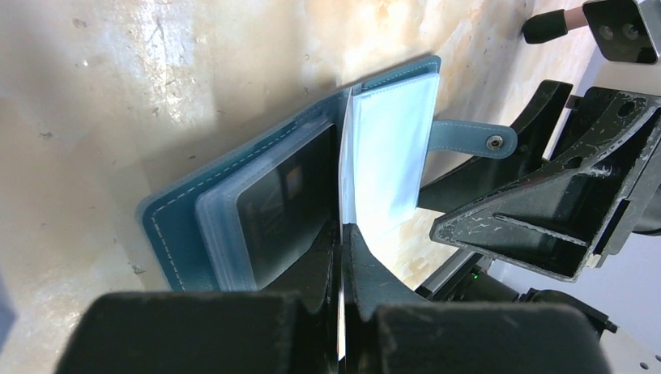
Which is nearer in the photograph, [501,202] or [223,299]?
[223,299]

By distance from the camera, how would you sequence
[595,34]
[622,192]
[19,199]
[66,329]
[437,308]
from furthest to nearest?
[595,34] > [622,192] > [66,329] > [19,199] > [437,308]

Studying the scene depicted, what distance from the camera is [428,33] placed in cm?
17.0

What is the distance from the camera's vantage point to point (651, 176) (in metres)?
0.17

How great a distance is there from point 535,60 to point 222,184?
12.07 inches

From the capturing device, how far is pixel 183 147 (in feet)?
0.35

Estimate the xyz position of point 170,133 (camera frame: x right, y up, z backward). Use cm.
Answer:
(-4.6, 1.5, -10.1)

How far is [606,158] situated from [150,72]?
203 millimetres

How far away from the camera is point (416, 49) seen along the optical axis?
0.17 m

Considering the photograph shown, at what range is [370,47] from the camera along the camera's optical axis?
14.5 cm

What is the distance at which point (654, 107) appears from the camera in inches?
6.03

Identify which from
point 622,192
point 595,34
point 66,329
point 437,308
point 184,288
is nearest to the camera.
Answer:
point 437,308

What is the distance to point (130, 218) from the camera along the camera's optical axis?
0.10m

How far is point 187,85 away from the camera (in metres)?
0.10

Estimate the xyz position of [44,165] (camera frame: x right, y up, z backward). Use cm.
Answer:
(-6.7, 0.5, -8.3)

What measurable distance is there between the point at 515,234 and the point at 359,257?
0.13 m

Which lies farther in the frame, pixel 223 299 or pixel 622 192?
pixel 622 192

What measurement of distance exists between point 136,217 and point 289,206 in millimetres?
52

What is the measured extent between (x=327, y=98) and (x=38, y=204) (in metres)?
0.10

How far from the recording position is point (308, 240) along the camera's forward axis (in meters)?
0.15

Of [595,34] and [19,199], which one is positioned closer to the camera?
[19,199]

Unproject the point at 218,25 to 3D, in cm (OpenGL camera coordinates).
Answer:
(-3.1, 4.5, -9.8)

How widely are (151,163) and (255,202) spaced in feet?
0.11
